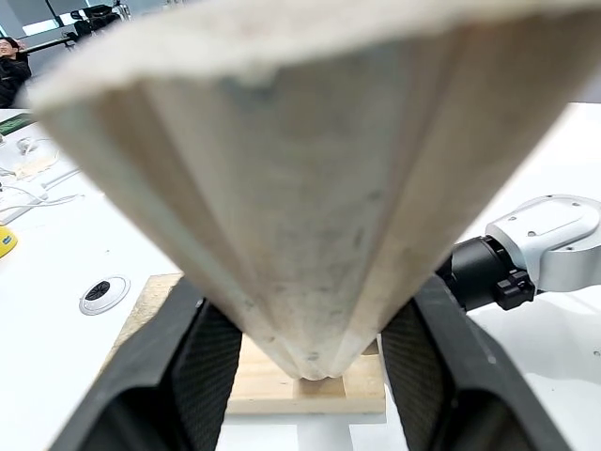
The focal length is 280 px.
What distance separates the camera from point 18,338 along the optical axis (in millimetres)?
285

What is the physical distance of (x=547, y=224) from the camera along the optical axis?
0.600 feet

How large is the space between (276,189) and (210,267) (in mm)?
25

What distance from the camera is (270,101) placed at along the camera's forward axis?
3.3 centimetres

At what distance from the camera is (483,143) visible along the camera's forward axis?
38mm

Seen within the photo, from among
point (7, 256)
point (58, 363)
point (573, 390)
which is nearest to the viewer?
point (573, 390)

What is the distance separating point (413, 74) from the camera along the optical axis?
0.032 metres

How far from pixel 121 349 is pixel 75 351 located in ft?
0.941

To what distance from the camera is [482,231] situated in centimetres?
31.2

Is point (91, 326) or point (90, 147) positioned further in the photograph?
point (91, 326)

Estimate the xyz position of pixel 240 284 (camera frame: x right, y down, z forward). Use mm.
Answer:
(-14, 8, 61)

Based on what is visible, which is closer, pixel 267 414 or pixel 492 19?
pixel 492 19

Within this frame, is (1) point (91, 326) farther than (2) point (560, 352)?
Yes

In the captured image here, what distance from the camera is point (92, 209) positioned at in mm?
440

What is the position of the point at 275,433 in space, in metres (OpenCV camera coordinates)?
(-0.022, 0.131, 0.199)

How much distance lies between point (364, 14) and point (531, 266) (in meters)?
0.211

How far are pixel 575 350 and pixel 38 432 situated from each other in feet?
1.385

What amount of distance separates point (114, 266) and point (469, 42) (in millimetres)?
399

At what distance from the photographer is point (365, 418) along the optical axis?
19.9 centimetres

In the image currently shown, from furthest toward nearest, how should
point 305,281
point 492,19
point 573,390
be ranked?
point 573,390, point 305,281, point 492,19

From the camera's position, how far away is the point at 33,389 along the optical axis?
0.245 meters

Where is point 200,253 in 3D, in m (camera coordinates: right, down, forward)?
(-0.020, 0.001, 0.054)

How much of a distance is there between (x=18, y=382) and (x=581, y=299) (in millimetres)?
503
